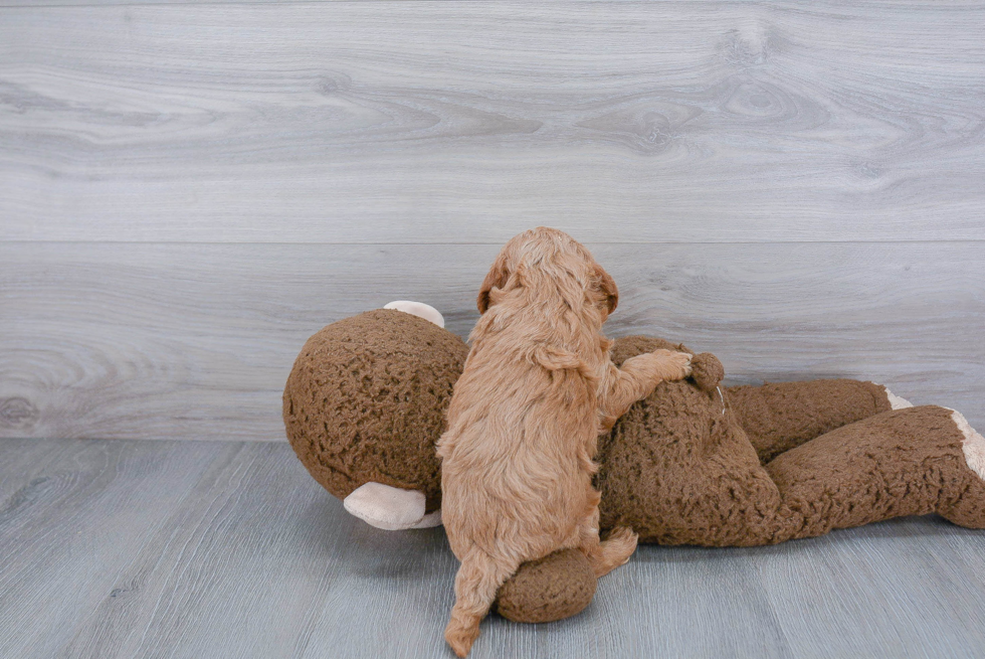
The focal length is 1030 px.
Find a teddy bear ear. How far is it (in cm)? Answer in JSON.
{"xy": [390, 507], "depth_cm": 90.5}
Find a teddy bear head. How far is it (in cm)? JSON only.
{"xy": [376, 413], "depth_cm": 90.9}
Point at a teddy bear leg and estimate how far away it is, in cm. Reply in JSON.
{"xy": [802, 409], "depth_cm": 104.3}
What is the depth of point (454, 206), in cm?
107.7
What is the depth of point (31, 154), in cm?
110.6
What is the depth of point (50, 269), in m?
1.134
